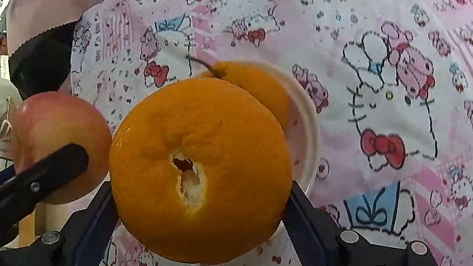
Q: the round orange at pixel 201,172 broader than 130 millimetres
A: nope
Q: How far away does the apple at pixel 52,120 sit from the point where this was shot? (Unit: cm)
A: 14.0 centimetres
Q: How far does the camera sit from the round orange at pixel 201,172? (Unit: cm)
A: 8.0 centimetres
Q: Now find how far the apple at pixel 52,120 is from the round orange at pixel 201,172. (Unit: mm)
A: 108 millimetres
